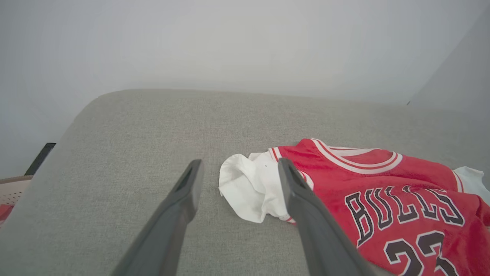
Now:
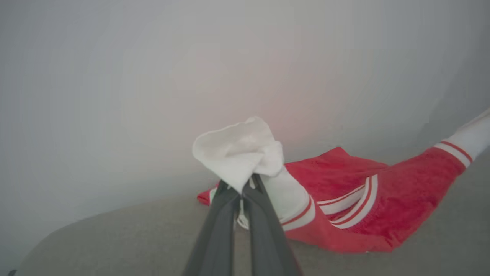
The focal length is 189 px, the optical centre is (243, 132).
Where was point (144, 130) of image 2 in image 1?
[178, 30]
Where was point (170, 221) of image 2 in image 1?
[194, 94]
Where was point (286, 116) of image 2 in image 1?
[287, 40]
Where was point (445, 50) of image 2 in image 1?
[417, 9]
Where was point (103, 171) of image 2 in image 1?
[139, 62]
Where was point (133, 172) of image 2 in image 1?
[161, 68]
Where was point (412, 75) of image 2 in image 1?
[388, 25]
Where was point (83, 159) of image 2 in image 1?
[126, 48]
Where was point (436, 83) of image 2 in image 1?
[407, 38]
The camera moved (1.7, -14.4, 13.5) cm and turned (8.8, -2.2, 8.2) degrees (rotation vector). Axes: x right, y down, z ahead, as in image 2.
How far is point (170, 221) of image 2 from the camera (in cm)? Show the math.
Same point in image 1: (194, 94)
Lens distortion: small
Corrected for the turn = (194, 94) rotated by (-8.8, 2.2, -8.2) degrees = (200, 130)
Parallax in y = 130 - 221 = -91 px
Pixels from centre = 130 - 132 = -2 px
Depth = (focal length × move down - pixels from centre × move ahead) / parallax = (189 × (-14.4) - (-2) × 13.5) / (-91) = (-2721.6 - (-27)) / (-91) = -2694.6 / (-91) = 29.6 cm
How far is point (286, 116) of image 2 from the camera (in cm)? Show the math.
Same point in image 1: (287, 40)
Lens distortion: small
Corrected for the turn = (287, 40) rotated by (-8.8, 2.2, -8.2) degrees = (281, 68)
Parallax in y = 68 - 116 = -48 px
Pixels from centre = 68 - 132 = -64 px
Depth = (focal length × move down - pixels from centre × move ahead) / parallax = (189 × (-14.4) - (-64) × 13.5) / (-48) = (-2721.6 - (-864)) / (-48) = -1857.6 / (-48) = 38.7 cm
